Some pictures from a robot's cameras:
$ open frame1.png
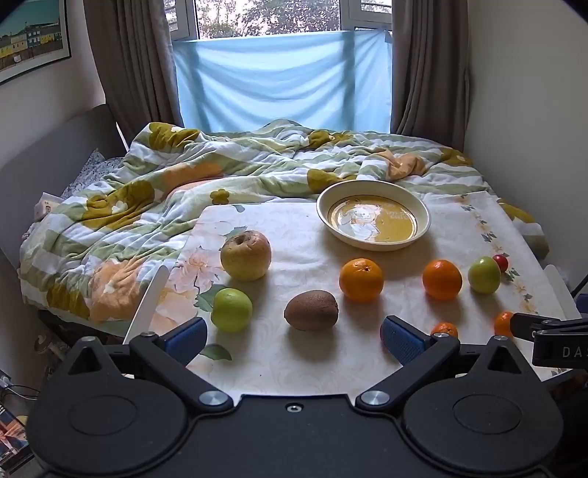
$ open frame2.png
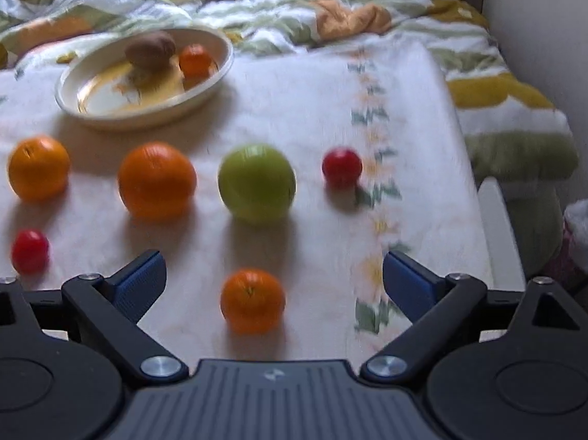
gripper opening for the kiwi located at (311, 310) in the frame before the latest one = 2.4 in.
